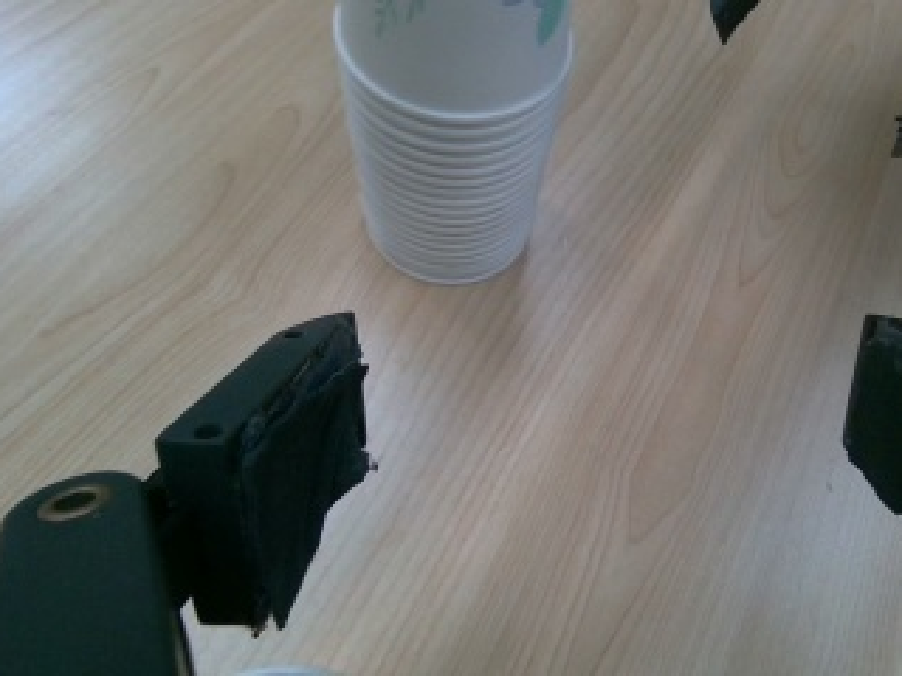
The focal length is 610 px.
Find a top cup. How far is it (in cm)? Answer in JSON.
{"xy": [463, 57], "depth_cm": 15.8}
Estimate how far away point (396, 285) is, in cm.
25.2
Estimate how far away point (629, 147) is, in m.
0.305
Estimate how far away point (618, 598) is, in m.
0.214
